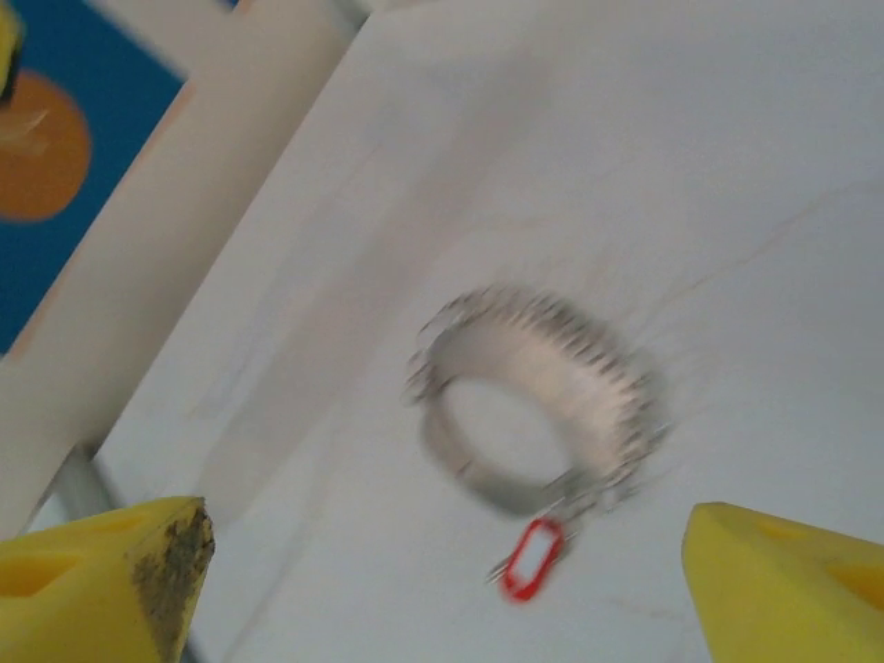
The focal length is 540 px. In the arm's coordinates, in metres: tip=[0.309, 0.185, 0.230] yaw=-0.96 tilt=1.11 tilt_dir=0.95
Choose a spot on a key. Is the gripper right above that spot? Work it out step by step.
Key: at (532, 561)
Spot straight below the gripper: (705, 608)
Error right in the picture ≈ -0.085 m
Error up in the picture ≈ 0.027 m
Picture right, in the arm's axes = (cos(yaw), sin(yaw)) = (cos(-0.96), sin(-0.96)) = (0.574, -0.819)
Picture up, in the arm's axes = (-sin(yaw), cos(yaw)) = (0.819, 0.574)
Move = error right · picture right + error up · picture up = -0.085 · (0.574, -0.819) + 0.027 · (0.819, 0.574) = (-0.027, 0.085) m
Target = tip + move = (0.309, 0.185) + (-0.027, 0.085) = (0.282, 0.270) m
Length of the move = √((-0.027)² + 0.085²) = 0.089 m
Lined up (within 0.02 m)? 0.089 ≥ 0.02, so no
